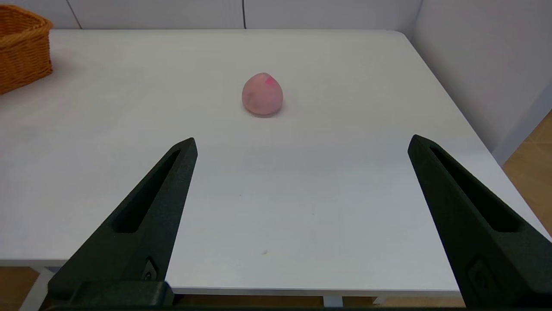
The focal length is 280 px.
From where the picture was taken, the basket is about 449 millimeters away.
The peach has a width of 60 millimeters.
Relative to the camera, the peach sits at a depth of 392 millimeters.
